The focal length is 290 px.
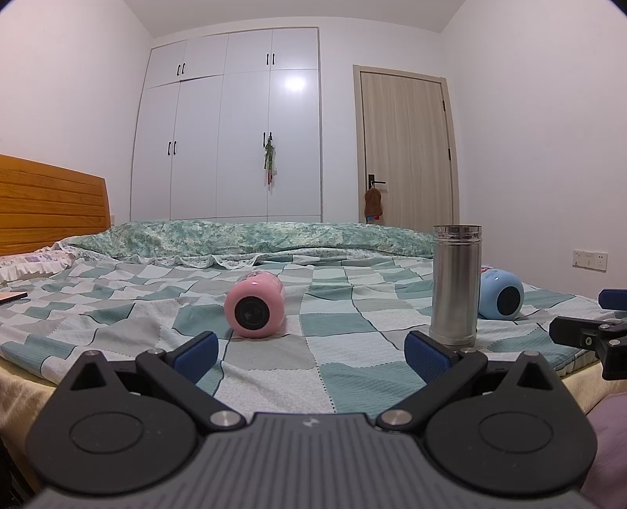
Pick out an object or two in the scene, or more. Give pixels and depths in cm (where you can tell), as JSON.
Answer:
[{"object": "pink cup", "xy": [256, 307], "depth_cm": 36.2}, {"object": "door", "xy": [408, 149], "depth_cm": 226.8}, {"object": "blue cup", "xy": [502, 298], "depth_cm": 36.5}, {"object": "steel flask", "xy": [455, 285], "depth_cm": 30.2}, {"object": "wooden headboard", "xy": [47, 208]}, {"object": "rolled green quilt", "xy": [251, 239], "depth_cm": 117.3}]

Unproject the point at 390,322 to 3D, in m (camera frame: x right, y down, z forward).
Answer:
(0.114, 0.090, 0.416)

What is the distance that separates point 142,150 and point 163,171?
338mm

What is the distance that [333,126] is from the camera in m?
2.23

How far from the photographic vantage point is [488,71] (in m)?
1.59

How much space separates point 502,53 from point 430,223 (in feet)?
5.15

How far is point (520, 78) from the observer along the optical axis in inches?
50.19

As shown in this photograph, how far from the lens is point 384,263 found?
1.04 meters

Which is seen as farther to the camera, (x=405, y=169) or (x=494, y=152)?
(x=405, y=169)

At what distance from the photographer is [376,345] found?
32.9cm

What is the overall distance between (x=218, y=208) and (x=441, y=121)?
82.45 inches

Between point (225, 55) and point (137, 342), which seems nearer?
point (137, 342)

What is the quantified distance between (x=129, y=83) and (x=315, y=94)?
1.71 metres

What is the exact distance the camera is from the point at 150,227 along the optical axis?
4.104ft

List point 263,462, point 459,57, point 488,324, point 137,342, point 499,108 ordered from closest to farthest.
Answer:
point 263,462, point 137,342, point 488,324, point 499,108, point 459,57

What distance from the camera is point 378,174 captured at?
2282mm

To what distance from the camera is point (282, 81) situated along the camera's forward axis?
2168 millimetres

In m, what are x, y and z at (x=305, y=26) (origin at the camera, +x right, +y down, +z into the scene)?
(-0.071, -2.230, 2.104)
